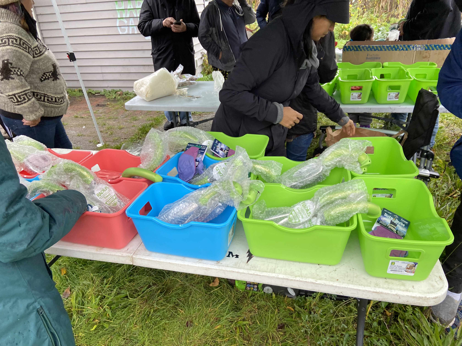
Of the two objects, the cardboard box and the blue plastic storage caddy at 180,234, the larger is the cardboard box.
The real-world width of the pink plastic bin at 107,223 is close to 30.0 centimetres.
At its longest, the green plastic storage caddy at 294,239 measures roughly 31.2 centimetres.
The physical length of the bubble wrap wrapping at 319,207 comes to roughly 33.2 centimetres.
